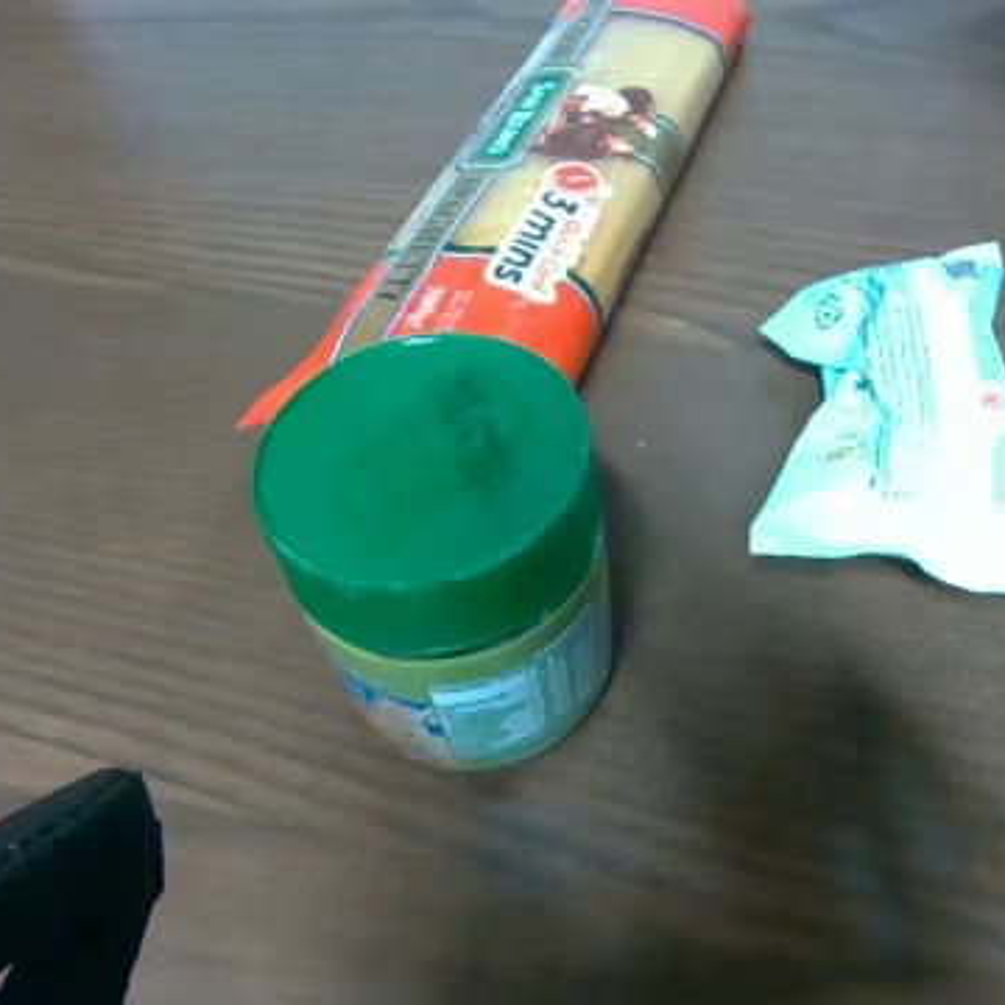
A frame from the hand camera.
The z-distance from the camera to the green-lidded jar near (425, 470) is 17.0 cm.
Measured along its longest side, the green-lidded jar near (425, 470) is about 9.7 cm.
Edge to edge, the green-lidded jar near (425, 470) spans 5.9 cm.
